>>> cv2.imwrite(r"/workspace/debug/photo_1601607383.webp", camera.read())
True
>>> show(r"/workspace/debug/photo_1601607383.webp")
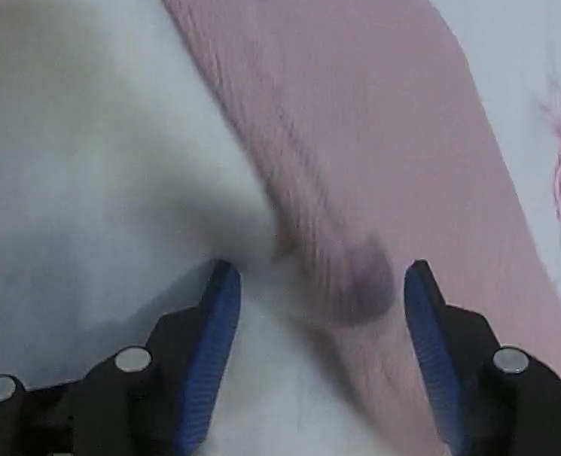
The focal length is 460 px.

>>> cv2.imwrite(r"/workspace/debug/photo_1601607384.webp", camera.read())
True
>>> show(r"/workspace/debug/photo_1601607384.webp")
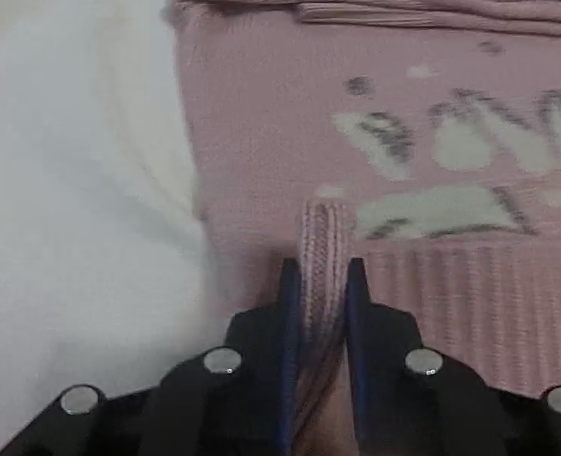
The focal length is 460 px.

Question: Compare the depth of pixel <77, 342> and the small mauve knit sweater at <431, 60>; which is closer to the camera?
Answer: Pixel <77, 342>

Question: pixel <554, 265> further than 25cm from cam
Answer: No

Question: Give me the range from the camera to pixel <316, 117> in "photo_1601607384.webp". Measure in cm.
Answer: 18.2cm

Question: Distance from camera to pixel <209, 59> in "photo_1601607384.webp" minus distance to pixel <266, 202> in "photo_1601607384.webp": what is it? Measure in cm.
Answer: 2.7cm

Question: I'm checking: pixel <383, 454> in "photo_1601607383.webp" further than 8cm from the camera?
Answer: Yes

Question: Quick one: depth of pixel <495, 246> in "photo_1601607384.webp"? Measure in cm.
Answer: 15.7cm

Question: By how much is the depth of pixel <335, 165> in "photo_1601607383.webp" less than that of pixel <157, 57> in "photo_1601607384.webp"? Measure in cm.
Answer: 6.5cm

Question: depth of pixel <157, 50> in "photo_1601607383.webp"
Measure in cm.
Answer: 10.4cm

